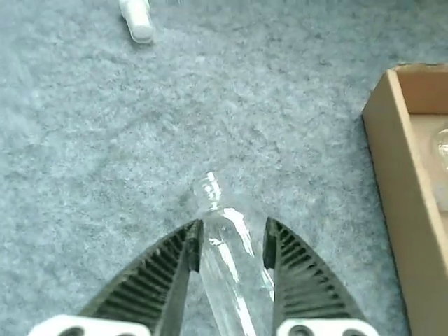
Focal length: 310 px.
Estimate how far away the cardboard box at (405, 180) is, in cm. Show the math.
True size: about 13.0 cm
Endpoints: (405, 65), (405, 299)
Size in the image = 299 - 65 = 234 px
Depth = focal length * true size / size in the image = 310 * 13.0 / 234 = 17.2 cm
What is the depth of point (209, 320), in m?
0.161
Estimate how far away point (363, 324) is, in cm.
7.6
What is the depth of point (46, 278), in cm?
16.7
